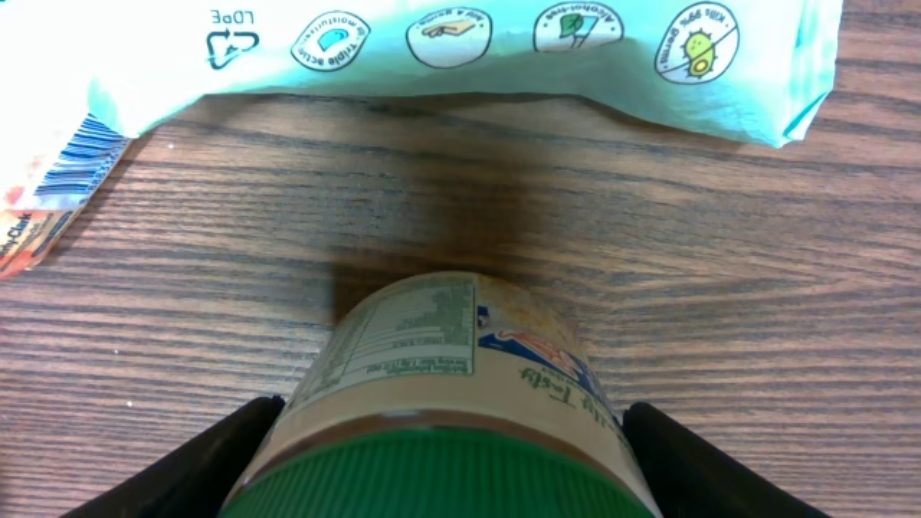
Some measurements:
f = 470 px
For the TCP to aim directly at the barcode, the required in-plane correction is 7.5 cm left and 5.0 cm up.
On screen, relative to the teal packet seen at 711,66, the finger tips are lower.
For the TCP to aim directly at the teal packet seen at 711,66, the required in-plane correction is 4.1 cm right and 6.8 cm up.
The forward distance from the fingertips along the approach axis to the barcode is 2.1 cm.
